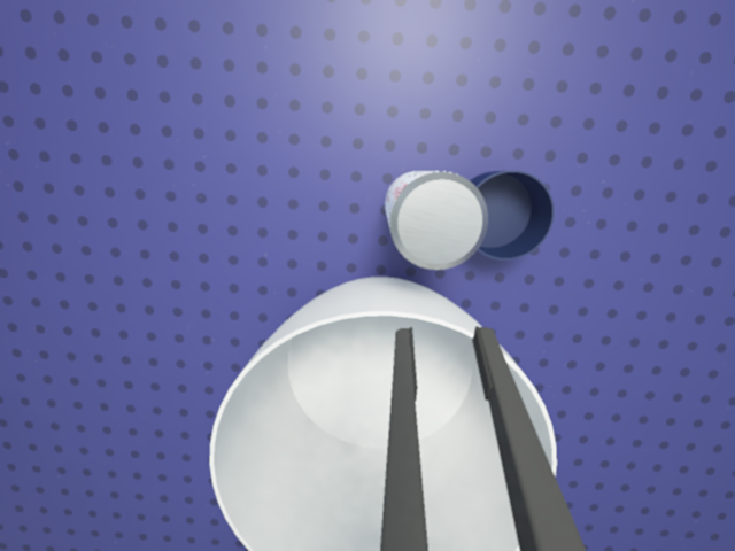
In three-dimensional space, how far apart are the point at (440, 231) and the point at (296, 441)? 25.1 cm
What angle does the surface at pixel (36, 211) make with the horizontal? 0 deg
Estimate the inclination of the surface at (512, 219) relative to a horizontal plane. 0 deg
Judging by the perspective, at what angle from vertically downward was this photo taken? 15 deg
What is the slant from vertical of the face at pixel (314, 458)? 10 deg
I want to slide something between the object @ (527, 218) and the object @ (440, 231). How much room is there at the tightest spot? 0.5 cm
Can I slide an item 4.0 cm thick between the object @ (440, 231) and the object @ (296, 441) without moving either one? nope
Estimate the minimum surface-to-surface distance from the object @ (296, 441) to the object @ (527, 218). 4.4 cm
